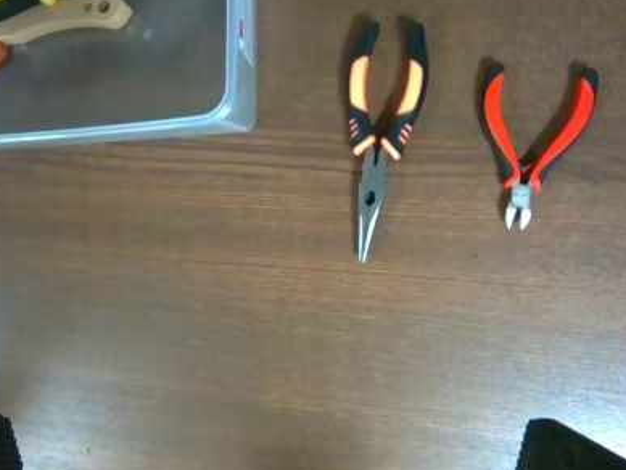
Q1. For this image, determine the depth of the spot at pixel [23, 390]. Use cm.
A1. 43.0

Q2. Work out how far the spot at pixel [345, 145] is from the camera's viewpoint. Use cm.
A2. 38.9

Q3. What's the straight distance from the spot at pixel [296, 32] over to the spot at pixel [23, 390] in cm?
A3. 37.5

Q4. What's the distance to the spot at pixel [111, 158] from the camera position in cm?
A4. 41.4

